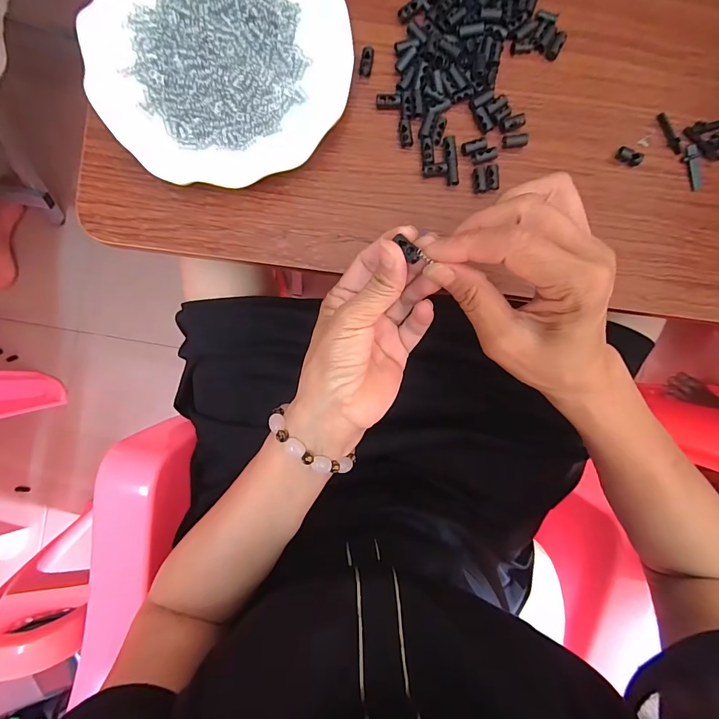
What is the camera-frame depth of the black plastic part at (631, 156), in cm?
31.7
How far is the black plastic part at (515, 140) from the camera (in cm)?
31.2
